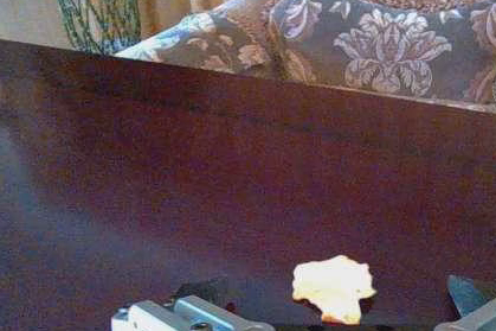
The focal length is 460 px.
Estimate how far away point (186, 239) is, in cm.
24.9
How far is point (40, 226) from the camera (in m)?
0.263
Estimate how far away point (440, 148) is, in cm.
31.1
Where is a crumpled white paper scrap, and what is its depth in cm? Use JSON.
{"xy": [334, 287], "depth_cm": 21.4}
